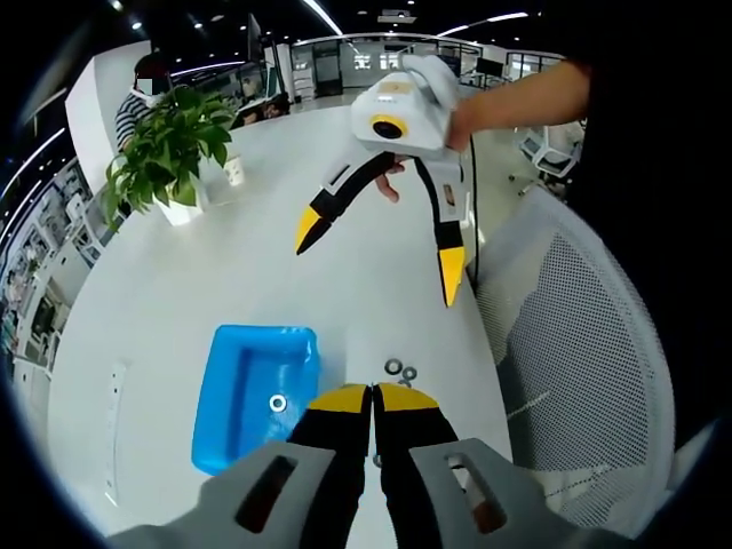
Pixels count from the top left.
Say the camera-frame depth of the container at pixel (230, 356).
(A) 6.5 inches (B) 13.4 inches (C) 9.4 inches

(C)

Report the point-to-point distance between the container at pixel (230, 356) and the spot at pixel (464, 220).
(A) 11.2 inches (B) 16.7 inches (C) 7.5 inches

(A)

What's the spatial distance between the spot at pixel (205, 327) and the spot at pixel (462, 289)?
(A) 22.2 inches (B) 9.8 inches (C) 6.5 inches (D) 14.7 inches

(D)

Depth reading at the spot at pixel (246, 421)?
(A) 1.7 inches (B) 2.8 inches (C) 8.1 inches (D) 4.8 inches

(C)

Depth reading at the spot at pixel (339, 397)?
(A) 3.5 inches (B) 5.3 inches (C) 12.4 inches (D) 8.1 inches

(A)

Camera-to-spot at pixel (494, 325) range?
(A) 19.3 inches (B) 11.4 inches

(B)

